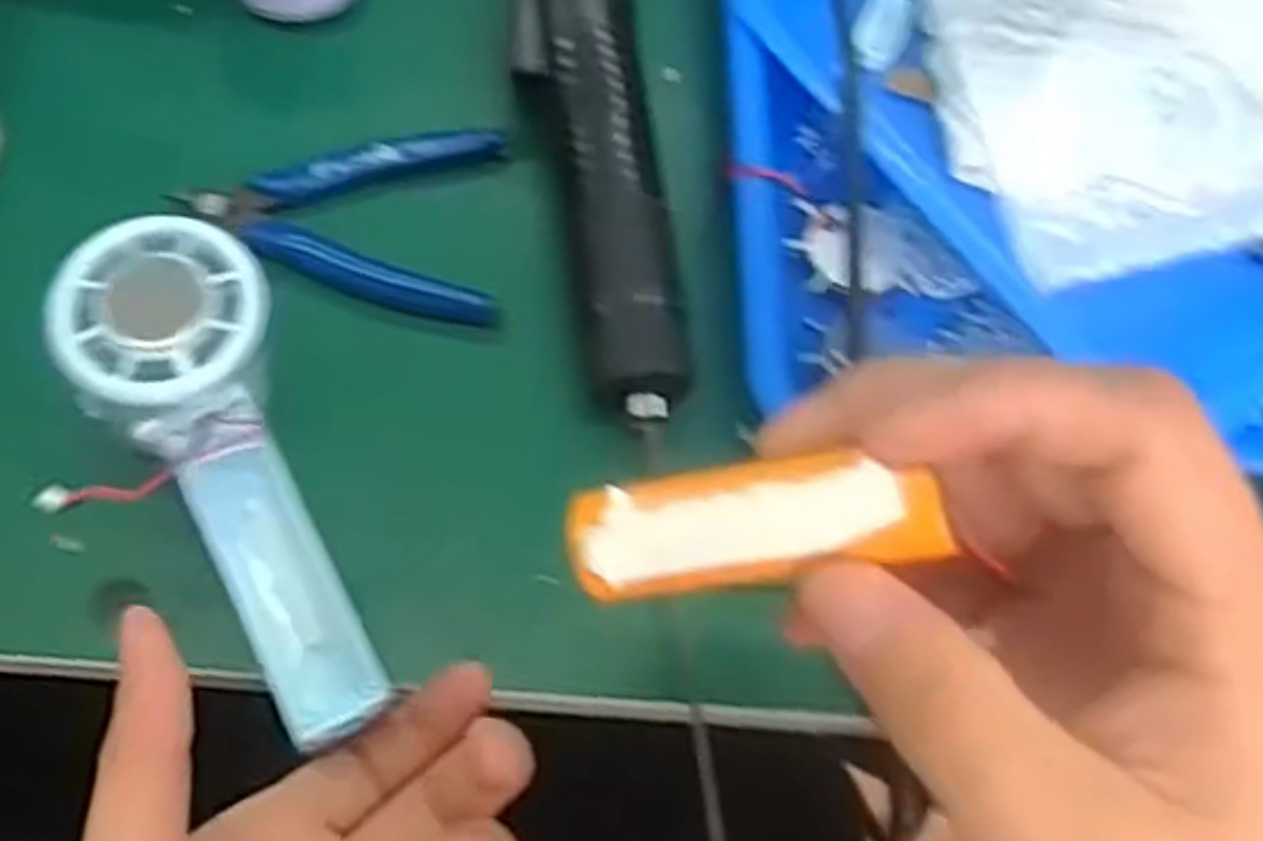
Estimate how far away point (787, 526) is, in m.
0.235
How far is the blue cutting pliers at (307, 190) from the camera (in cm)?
44.0
